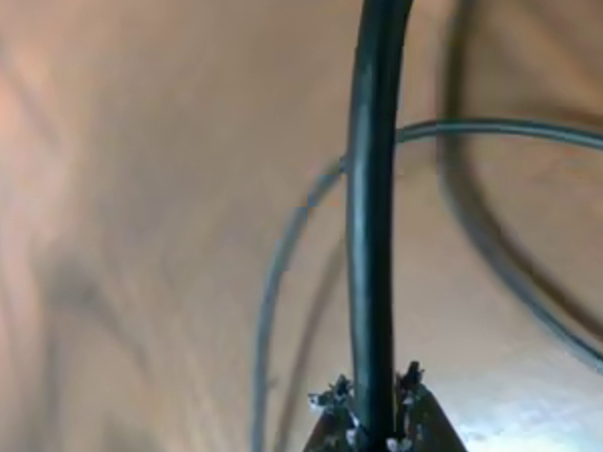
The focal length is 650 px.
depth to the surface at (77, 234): 33 centimeters.
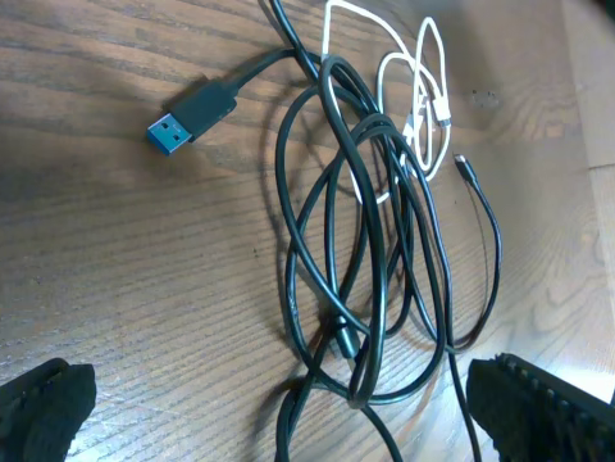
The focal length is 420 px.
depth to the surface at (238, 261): 18 centimeters.
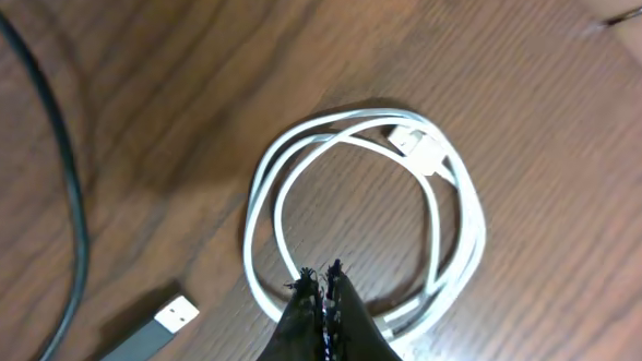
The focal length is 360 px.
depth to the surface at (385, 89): 16 centimeters.
